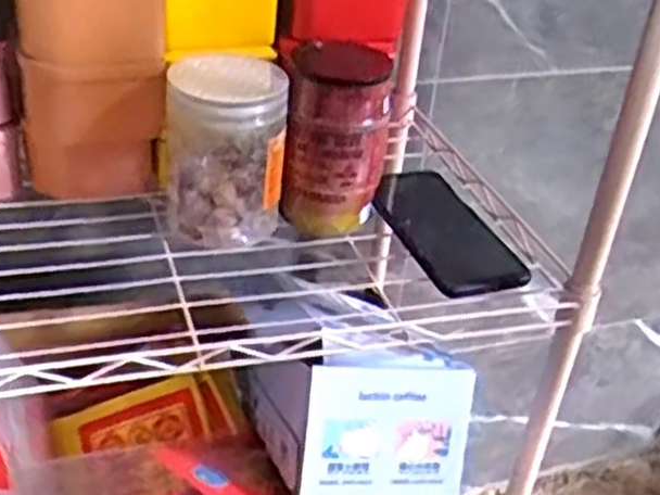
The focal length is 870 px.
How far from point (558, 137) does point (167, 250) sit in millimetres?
627

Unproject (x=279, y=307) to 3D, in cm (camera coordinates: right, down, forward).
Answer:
(-3.9, 4.7, 67.5)

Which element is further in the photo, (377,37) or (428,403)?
(377,37)

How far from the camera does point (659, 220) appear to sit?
4.109ft

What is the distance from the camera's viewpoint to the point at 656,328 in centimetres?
136.4

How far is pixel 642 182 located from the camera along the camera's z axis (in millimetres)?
1201

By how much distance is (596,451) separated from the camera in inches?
57.45

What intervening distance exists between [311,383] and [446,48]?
19.70 inches

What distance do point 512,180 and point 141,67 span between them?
575 millimetres

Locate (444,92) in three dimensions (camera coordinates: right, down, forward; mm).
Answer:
(130, -175, 989)

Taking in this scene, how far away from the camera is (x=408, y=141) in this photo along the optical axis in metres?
0.90

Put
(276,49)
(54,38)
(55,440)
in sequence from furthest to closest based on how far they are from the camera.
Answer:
(55,440)
(276,49)
(54,38)

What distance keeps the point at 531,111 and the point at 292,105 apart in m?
0.49

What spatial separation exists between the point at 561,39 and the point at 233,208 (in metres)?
0.58

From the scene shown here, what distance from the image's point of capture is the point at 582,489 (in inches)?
56.66

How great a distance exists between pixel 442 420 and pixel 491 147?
504 mm

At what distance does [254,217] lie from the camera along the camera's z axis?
2.116 feet

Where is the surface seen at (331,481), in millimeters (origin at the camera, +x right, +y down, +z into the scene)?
(1, 166, 616)

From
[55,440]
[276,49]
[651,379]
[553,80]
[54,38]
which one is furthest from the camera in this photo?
[651,379]

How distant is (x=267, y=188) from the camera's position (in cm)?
64.2

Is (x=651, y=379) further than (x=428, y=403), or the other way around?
(x=651, y=379)

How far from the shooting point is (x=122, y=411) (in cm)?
76.6

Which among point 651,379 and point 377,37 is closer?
point 377,37
